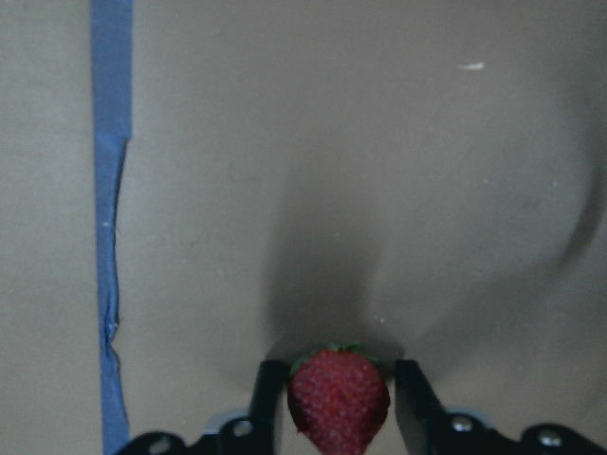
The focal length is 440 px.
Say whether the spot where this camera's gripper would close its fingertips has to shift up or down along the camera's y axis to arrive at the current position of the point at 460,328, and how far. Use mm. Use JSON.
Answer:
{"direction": "up", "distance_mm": 25}

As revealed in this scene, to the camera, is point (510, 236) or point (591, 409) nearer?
point (510, 236)

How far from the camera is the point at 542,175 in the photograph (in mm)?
124

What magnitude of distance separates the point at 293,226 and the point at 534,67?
76 millimetres

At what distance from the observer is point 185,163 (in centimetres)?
12.1

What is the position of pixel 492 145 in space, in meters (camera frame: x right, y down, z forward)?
(0.051, -0.023, 0.121)

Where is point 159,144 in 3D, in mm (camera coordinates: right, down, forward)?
(-39, -23, 118)

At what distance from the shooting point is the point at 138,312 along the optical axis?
140 millimetres

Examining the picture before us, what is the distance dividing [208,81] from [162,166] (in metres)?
0.03

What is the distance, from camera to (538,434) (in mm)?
104

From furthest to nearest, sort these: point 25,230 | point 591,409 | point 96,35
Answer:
point 591,409, point 25,230, point 96,35

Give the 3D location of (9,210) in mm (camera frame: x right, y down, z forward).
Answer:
(-84, -5, 125)

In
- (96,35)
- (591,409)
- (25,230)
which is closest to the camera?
(96,35)

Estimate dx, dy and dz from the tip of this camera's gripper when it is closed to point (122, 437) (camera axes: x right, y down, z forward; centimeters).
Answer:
(-7.9, 1.9, 0.2)

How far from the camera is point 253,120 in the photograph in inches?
4.58

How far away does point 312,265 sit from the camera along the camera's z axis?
13.5 cm

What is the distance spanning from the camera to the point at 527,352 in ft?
0.49

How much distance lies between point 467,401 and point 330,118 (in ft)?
0.37

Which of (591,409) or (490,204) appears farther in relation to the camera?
(591,409)

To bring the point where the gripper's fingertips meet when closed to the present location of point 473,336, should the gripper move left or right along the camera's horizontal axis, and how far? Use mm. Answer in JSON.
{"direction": "right", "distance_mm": 44}

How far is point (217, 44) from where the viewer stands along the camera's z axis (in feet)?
0.35

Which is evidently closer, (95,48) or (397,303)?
(95,48)

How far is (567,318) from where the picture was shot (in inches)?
5.72

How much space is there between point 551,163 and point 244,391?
0.12 m

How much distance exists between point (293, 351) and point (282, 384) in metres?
0.01

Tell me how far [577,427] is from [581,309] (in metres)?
0.06

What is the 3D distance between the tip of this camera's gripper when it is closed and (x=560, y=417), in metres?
0.08
